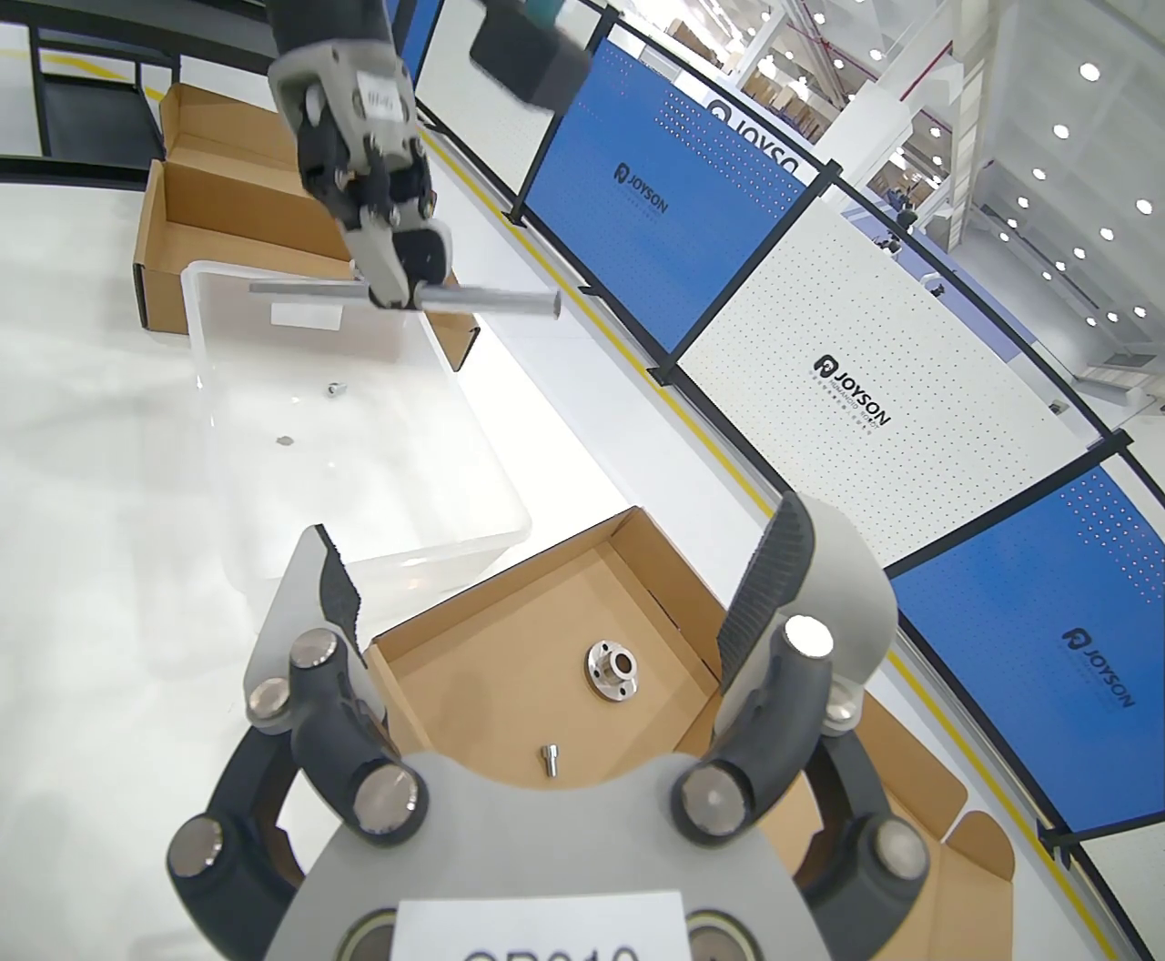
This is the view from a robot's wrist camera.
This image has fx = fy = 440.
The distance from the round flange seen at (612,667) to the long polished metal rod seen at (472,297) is 12 inches.
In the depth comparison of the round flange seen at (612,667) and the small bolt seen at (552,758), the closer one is the small bolt.
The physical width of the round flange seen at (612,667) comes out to 2 inches.
